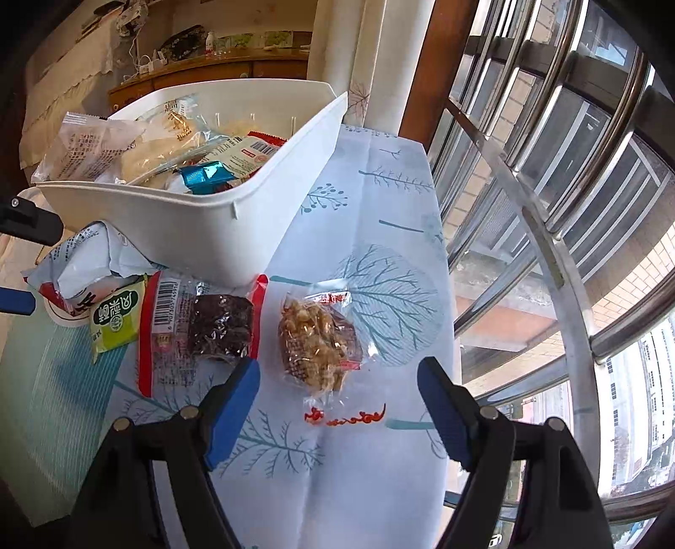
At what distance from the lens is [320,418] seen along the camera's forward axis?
0.449 ft

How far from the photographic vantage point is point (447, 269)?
211 mm

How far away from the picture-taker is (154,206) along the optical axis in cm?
10.4

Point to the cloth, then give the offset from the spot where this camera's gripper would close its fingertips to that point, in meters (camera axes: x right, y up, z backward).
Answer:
[379, 210], offset (0.039, 0.114, -0.111)

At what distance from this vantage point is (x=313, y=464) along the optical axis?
4.78 inches

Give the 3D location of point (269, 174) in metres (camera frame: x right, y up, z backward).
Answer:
(-0.034, 0.058, -0.115)

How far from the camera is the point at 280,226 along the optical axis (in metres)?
0.180

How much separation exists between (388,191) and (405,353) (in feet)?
0.578

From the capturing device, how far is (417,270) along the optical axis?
206 mm

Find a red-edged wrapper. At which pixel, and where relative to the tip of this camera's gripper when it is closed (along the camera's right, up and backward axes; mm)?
(198, 330), offset (-82, 14, -4)

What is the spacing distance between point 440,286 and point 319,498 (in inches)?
6.97

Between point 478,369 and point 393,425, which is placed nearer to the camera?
point 393,425

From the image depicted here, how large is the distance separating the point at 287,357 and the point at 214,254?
7.1cm

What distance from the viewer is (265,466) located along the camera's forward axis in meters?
0.117

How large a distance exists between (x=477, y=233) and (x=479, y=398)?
0.227 metres

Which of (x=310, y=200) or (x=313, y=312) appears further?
(x=310, y=200)

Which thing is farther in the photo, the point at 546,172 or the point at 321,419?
the point at 546,172

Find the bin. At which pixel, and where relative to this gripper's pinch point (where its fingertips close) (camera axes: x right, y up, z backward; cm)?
[202,236], offset (-7.2, 6.5, 0.9)

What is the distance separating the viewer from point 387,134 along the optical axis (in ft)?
1.163

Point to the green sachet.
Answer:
[115, 317]

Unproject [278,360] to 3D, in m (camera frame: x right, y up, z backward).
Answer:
(-0.037, -0.043, -0.152)
